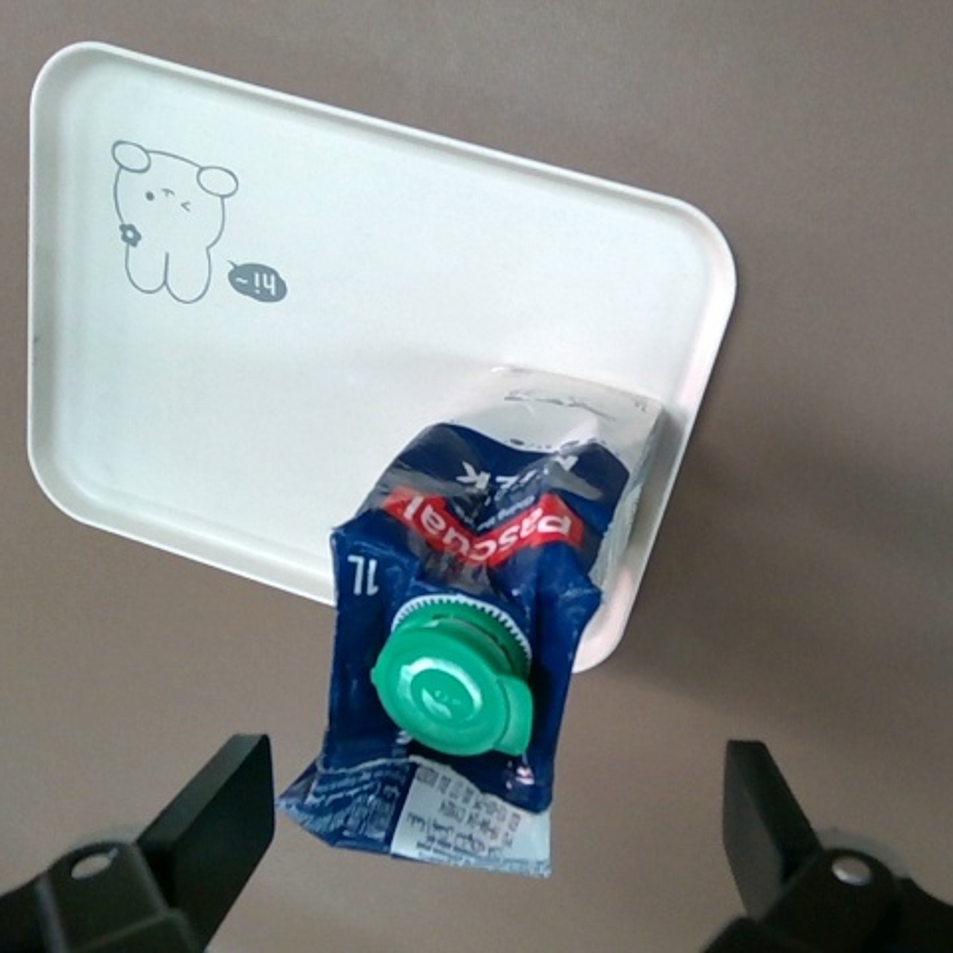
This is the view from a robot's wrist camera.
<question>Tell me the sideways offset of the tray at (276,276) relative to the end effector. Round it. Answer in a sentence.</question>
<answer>Lining my fingers up with the tray at (276,276) takes a sideways move of 4in to the left.</answer>
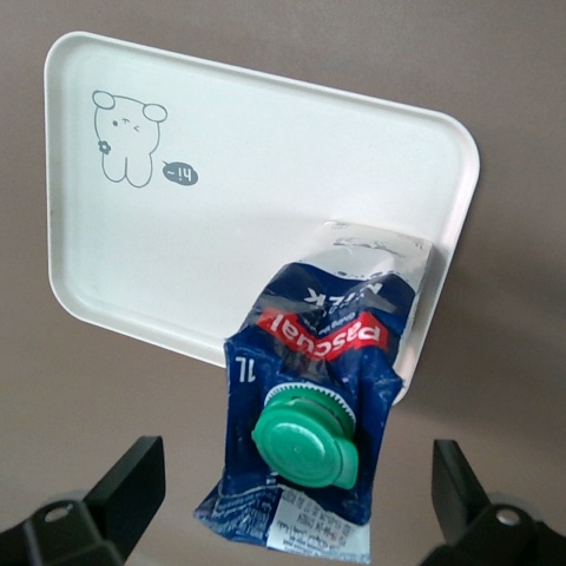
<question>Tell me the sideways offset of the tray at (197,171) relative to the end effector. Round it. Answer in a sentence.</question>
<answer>Lining my fingers up with the tray at (197,171) takes a sideways move of 3in to the left.</answer>
